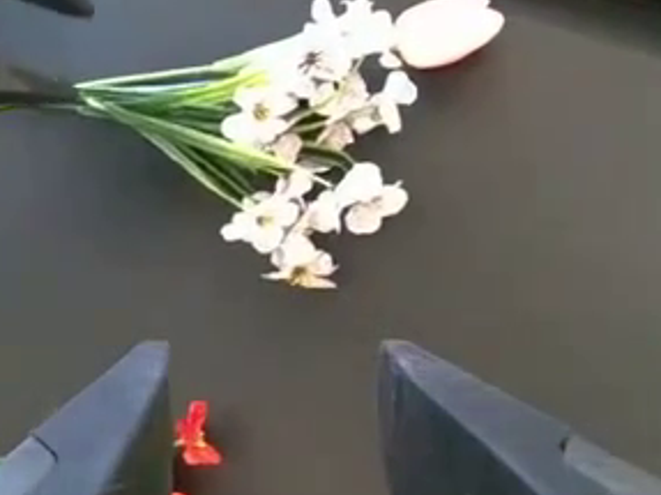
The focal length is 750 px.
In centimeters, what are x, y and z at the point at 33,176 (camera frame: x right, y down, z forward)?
(-18.4, -4.4, 44.4)

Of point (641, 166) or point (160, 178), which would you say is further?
point (160, 178)

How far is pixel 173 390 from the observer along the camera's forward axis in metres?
0.39

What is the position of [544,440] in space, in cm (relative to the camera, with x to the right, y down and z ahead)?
(2.1, 1.9, 7.9)

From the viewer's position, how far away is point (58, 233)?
1.407 feet

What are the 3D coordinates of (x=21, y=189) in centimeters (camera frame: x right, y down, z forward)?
(-19.2, -3.6, 44.3)

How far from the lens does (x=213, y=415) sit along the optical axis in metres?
0.38

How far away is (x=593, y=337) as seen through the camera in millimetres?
348

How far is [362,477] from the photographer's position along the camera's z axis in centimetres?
35.4

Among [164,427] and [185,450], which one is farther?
[185,450]

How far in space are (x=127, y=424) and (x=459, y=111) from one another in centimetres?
33.8

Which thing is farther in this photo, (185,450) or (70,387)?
(70,387)

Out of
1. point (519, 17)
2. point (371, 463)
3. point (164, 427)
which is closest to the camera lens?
point (164, 427)

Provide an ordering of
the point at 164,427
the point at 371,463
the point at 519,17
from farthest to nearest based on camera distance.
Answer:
the point at 519,17
the point at 371,463
the point at 164,427

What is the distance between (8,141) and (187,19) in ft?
0.46

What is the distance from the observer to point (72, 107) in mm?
449

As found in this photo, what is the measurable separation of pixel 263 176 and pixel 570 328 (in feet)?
0.53

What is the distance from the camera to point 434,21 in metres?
0.38

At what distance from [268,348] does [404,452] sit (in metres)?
0.29

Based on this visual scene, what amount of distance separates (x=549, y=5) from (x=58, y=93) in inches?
10.51

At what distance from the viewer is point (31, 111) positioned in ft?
1.50

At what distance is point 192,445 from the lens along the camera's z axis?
0.36 meters

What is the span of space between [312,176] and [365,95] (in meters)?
0.05
